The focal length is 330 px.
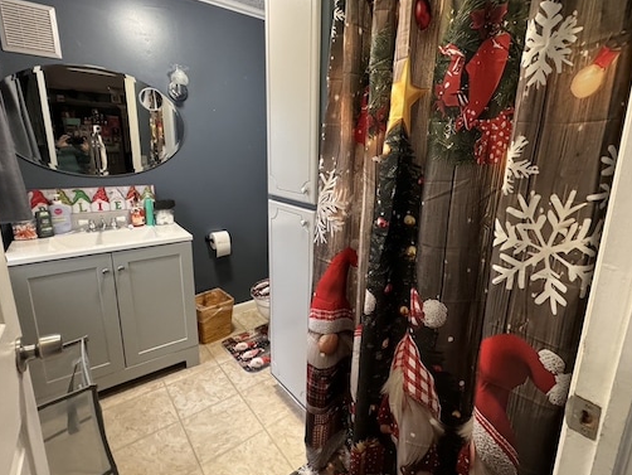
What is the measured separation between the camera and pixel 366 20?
3.68 ft

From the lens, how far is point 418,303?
1002mm

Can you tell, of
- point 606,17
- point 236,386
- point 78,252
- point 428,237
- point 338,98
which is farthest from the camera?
point 236,386

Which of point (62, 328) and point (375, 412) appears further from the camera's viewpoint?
point (62, 328)

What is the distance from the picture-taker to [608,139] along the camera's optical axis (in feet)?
1.94

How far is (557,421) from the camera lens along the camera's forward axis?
722 mm

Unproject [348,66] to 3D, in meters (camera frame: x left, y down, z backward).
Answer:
(-0.12, -0.63, -1.15)

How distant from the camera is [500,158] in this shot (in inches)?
32.0

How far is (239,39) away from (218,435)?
256 cm

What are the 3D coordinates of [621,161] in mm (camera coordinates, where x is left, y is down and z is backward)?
(-429, -107, -424)

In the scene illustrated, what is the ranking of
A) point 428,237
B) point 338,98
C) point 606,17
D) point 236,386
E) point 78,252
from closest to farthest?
point 606,17 < point 428,237 < point 338,98 < point 78,252 < point 236,386

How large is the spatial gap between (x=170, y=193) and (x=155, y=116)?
0.53m

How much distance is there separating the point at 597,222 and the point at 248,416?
6.01ft

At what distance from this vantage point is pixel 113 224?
2.23 metres

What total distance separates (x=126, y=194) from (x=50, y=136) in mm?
496

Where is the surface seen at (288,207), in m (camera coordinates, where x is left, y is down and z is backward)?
(0.12, -0.15, -1.59)

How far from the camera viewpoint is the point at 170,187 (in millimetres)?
2402

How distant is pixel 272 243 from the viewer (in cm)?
177

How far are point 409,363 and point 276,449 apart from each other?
983 millimetres

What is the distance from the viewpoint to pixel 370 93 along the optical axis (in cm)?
108

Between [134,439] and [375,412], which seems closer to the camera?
[375,412]

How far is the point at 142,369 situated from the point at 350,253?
5.13 ft

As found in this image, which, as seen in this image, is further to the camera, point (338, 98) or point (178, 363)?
point (178, 363)
